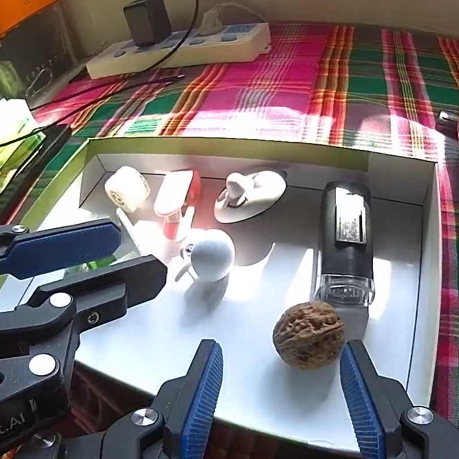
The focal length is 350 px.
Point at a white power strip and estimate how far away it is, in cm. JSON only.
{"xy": [234, 41], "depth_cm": 33.1}
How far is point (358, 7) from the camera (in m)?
0.38
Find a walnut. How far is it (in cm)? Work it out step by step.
Pixel: (307, 335)
Edges: (277, 351), (340, 319)
Span in the image = sqrt((340 - 277)^2 + (351 - 319)^2) = 71 px
Physical span ≈ 2.9 cm
Depth = focal length * physical span / span in the image = 350 * 2.9 / 71 = 14.3 cm
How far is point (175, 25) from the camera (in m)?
0.44
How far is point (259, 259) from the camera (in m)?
0.19
